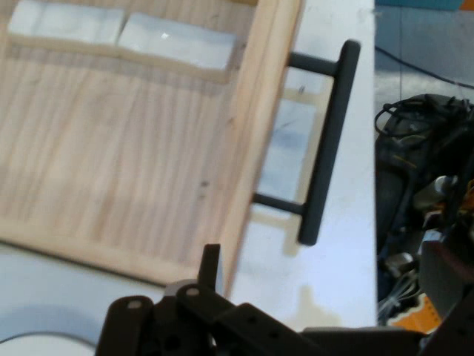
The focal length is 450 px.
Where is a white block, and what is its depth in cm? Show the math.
Pixel: (122, 33)
Opposite edges: (121, 34), (231, 59)
Size in pixels = √((231 - 121)² + (59 - 34)²) = 113 px
Real size ≈ 10.5 cm
Distance = focal length × real size / size in pixels = 450 × 10.5 / 113 = 41.8 cm
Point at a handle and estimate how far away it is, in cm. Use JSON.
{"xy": [326, 148], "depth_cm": 34.9}
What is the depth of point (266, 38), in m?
0.327
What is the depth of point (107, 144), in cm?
41.8
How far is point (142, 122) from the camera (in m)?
0.421
